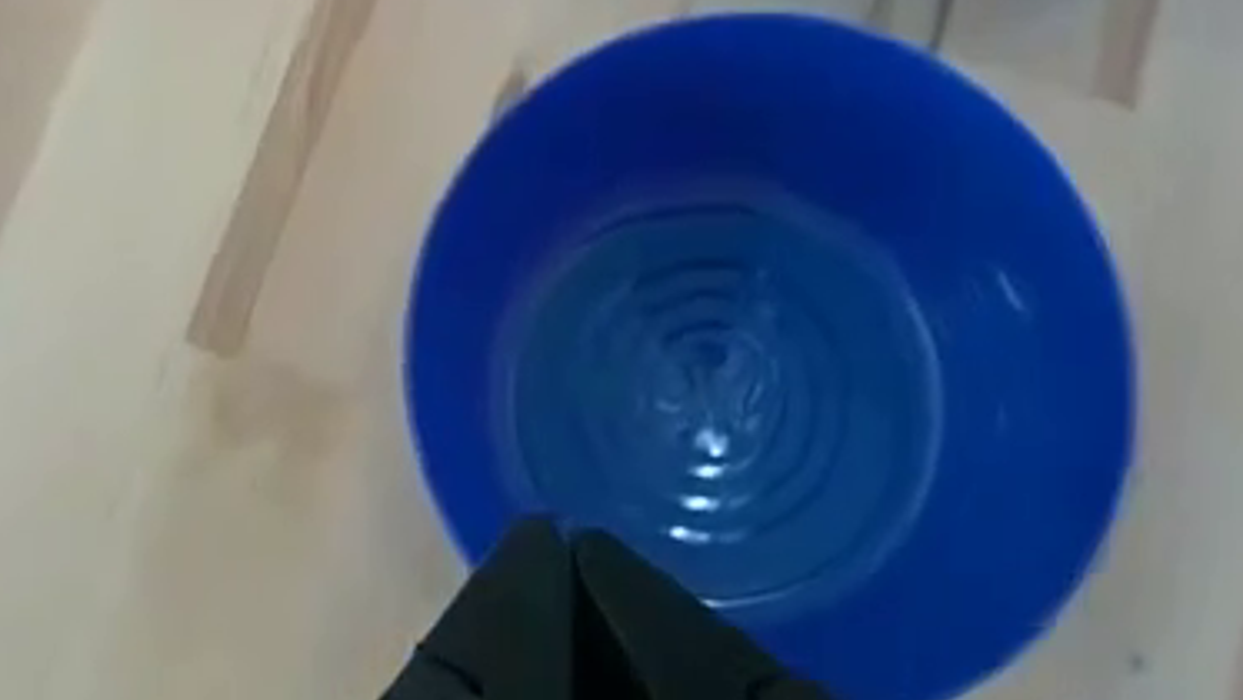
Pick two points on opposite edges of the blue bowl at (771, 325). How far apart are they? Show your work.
Real size ≈ 12.1 cm
Edges: (442, 205), (1121, 473)
Size in the image = sqrt((1121 - 442)^2 + (473 - 205)^2) = 730 px
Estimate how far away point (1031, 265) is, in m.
0.192
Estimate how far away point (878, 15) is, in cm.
23.5
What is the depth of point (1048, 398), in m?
0.191
